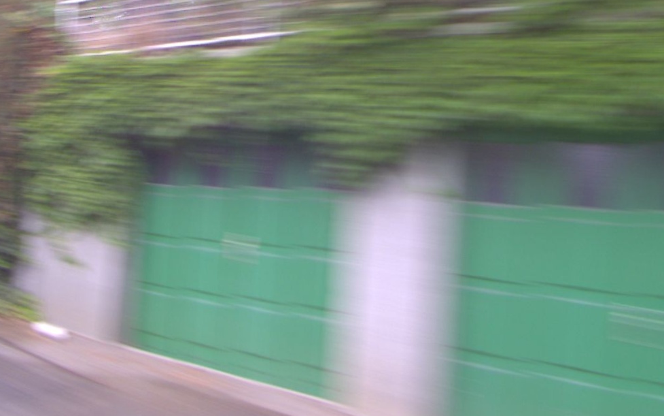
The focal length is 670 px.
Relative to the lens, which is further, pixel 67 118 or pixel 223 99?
pixel 67 118

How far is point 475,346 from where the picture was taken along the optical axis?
15.3 feet

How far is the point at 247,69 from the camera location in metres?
5.35

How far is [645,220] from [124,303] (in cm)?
435

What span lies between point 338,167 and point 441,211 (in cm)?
77

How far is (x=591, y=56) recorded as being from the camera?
13.6ft

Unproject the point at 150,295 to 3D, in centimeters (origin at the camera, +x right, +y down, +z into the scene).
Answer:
(-170, 78, 613)

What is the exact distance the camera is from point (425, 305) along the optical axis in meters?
4.67

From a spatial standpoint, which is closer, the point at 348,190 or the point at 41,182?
the point at 348,190

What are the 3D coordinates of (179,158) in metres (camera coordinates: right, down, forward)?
(-1.39, -0.43, 5.99)

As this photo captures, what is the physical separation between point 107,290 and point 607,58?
14.6ft

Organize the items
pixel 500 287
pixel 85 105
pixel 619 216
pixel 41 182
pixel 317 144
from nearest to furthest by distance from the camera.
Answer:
1. pixel 619 216
2. pixel 500 287
3. pixel 317 144
4. pixel 85 105
5. pixel 41 182

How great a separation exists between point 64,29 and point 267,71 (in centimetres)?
279

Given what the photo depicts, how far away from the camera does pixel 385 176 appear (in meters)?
4.85

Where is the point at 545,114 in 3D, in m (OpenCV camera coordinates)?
(1.26, -0.54, 4.18)

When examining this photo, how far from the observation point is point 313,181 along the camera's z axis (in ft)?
17.6

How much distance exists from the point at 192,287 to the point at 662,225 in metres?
3.65

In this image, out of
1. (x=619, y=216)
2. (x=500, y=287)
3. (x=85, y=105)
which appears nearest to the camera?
(x=619, y=216)

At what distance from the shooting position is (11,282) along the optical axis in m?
6.71

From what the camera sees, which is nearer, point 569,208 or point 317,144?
point 569,208

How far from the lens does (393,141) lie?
464 cm

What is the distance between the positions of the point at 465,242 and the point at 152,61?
10.4ft

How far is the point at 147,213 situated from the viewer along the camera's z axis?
621 cm
